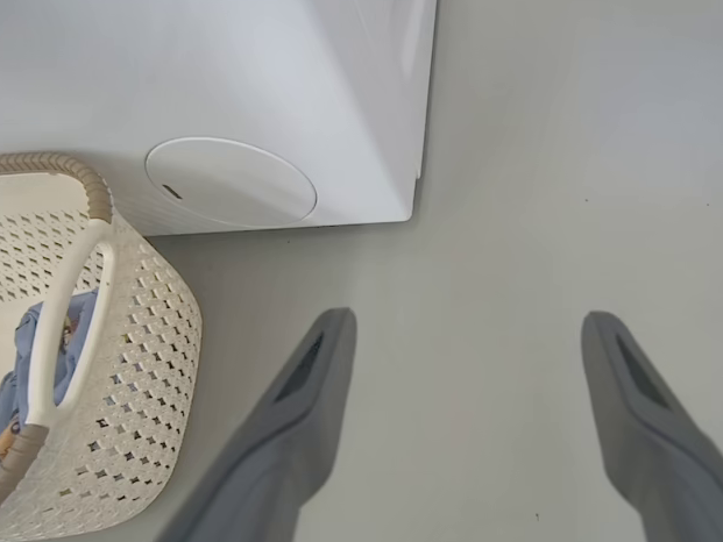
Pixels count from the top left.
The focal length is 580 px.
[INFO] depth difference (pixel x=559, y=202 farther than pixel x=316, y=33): 0.129 metres
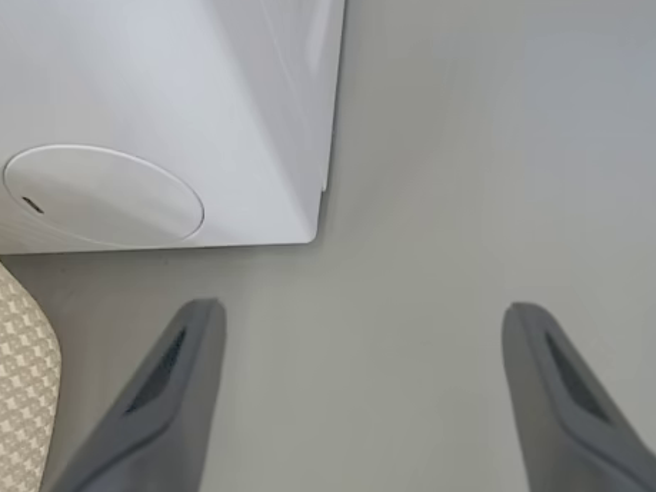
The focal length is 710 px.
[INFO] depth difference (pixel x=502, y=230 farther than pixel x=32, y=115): 0.090 metres
